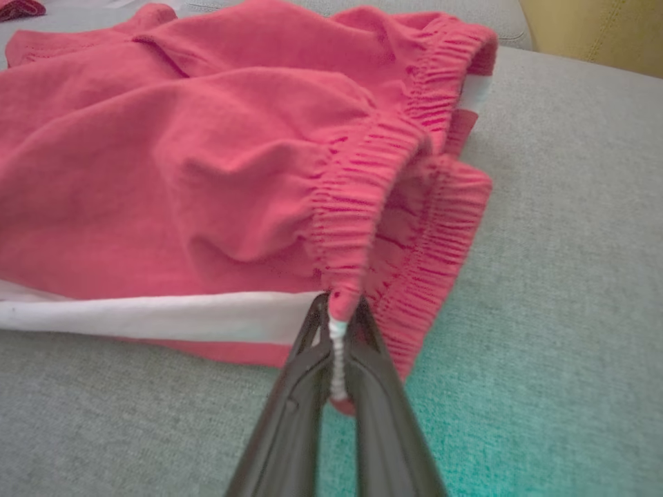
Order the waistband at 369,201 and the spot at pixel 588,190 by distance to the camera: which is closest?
the waistband at 369,201
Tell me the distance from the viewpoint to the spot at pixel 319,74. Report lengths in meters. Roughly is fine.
around 0.12 m
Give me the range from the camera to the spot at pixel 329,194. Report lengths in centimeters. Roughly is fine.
around 10 cm
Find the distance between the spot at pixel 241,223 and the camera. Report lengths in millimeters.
around 104 mm
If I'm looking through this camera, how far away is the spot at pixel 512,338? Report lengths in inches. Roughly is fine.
around 5 in
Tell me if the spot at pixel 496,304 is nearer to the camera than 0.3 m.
yes
